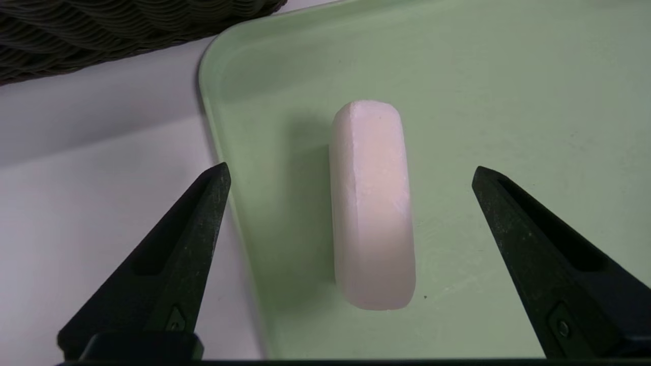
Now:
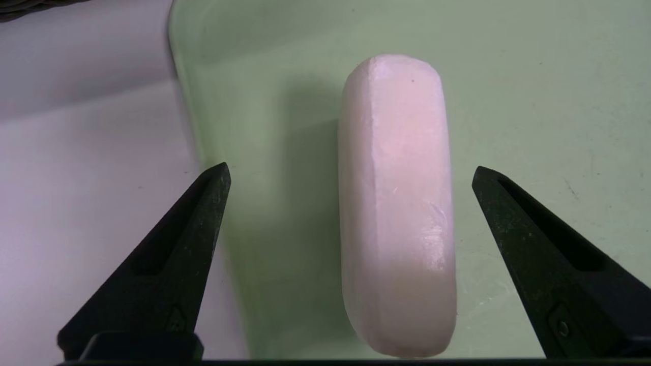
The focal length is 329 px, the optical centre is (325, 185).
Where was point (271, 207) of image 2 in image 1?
[278, 214]
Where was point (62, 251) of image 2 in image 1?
[109, 251]
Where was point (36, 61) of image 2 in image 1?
[92, 101]
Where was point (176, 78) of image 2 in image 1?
[203, 113]
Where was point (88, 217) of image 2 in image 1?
[130, 223]
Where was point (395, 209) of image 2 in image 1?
[370, 205]
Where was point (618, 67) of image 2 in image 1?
[545, 103]
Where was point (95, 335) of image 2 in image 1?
on the gripper
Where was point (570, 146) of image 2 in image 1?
[512, 163]
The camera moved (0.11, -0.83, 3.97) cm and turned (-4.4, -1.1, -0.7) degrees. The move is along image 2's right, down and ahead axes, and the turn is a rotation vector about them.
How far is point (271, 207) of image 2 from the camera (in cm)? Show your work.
In image 1: (278, 214)
Lens distortion: small
With the camera's turn undone = (278, 214) rotated by (4.4, 1.1, 0.7) degrees = (284, 188)
Parallax in y = 188 - 207 = -19 px
Pixels from centre = 188 - 185 = 3 px
Depth = (focal length * move down - pixels from centre * move ahead) / parallax = (329 * (-0.83) - 3 * 3.97) / (-19) = (-273.07 - 11.91) / (-19) = -284.98 / (-19) = 15.0 cm
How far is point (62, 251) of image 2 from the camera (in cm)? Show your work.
In image 1: (109, 251)
Lens distortion: small
With the camera's turn undone = (109, 251) rotated by (4.4, 1.1, 0.7) degrees = (120, 222)
Parallax in x = 120 - 62 = 58 px
Pixels from centre = 120 - 325 = -205 px
Depth = (focal length * move right - pixels from centre * move ahead) / parallax = (329 * 0.11 - (-205) * 3.97) / 58 = (36.19 - (-813.85)) / 58 = 850.04 / 58 = 14.7 cm
